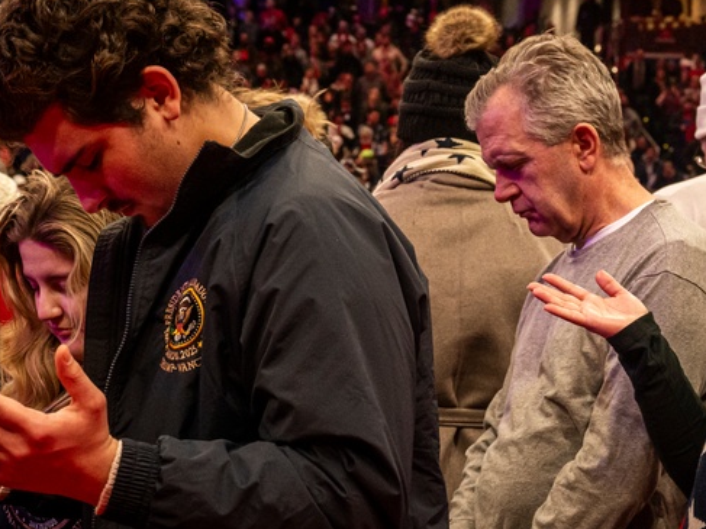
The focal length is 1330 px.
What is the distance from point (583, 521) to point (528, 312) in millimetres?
467

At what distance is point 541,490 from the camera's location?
2.40 meters

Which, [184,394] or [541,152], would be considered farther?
[541,152]

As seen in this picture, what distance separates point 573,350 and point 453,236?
2.09ft

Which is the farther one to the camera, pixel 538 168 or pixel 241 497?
pixel 538 168

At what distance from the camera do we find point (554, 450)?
240cm

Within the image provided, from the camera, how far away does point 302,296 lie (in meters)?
1.48

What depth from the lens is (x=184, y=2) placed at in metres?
1.68

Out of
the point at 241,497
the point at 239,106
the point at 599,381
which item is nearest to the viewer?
the point at 241,497

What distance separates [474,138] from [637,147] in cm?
1320

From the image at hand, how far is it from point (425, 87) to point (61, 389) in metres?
1.20

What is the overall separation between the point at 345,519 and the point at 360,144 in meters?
14.0

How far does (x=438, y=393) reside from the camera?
286cm

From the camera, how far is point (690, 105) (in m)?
17.3

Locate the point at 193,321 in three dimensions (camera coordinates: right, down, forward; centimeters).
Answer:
(-19, 7, 158)

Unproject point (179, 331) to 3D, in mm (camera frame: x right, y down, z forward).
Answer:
(-204, 78, 1589)

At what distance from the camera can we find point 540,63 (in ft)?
8.19

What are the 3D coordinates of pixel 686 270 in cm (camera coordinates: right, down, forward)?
(60, 1, 236)

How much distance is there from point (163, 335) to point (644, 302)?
3.41 ft

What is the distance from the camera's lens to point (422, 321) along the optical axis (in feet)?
5.55

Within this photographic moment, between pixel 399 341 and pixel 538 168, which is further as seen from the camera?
pixel 538 168

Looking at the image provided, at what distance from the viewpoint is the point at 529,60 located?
2.50 metres

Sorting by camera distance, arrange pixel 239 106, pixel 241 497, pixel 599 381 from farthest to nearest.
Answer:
pixel 599 381, pixel 239 106, pixel 241 497
